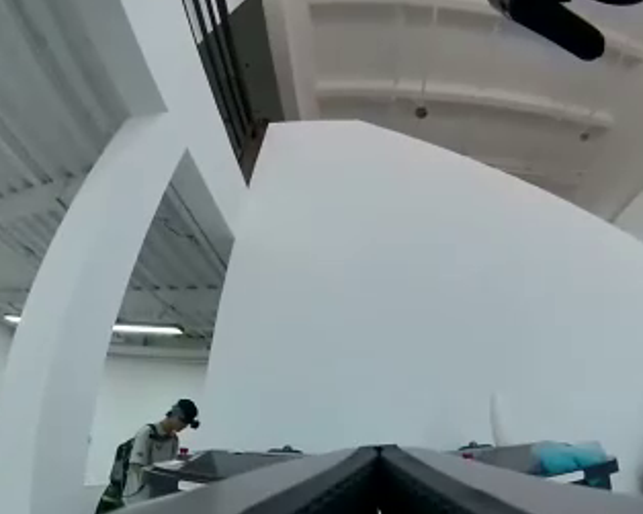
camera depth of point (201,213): 1.92 m
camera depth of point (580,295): 1.59 m
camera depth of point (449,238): 1.91 m
